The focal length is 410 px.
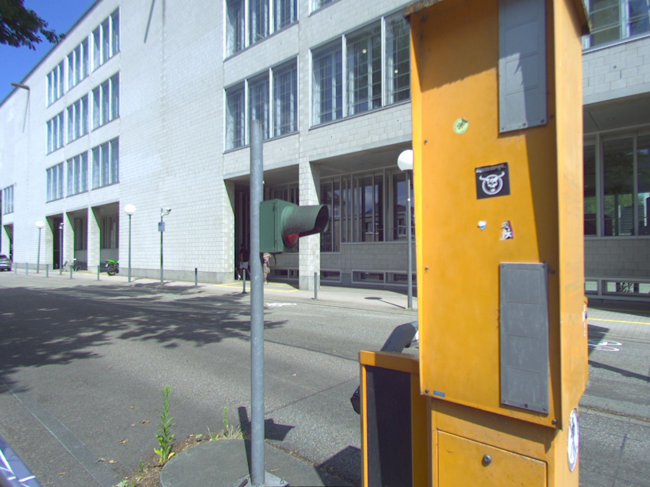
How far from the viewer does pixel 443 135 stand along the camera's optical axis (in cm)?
137

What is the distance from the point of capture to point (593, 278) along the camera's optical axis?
11937mm

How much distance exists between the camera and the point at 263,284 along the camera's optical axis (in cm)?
1793

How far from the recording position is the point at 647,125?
36.8 ft

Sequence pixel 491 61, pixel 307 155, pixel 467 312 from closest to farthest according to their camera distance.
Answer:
1. pixel 491 61
2. pixel 467 312
3. pixel 307 155

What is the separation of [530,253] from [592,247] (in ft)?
5.16

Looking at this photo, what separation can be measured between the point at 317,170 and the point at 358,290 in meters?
4.69

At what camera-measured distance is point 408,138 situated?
1197mm

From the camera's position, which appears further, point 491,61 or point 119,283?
point 119,283

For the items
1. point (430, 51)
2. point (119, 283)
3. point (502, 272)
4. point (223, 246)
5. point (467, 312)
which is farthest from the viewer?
point (119, 283)

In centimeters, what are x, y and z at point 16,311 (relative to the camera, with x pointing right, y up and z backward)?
(-748, -161, -964)

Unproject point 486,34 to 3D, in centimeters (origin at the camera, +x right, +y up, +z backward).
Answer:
(41, 52, -104)

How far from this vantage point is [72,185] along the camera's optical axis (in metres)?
31.4

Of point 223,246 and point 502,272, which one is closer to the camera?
point 502,272

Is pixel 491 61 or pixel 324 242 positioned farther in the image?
pixel 324 242

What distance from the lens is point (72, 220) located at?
32.9 metres

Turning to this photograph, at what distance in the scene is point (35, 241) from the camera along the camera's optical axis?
3783cm

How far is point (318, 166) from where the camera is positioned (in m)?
15.5

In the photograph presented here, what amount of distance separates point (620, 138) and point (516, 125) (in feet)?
50.6

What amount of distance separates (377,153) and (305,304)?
602 cm

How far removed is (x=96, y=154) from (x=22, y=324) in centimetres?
2550

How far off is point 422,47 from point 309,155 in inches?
558

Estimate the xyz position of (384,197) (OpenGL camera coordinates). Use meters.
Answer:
(2.86, 2.17, -19.47)
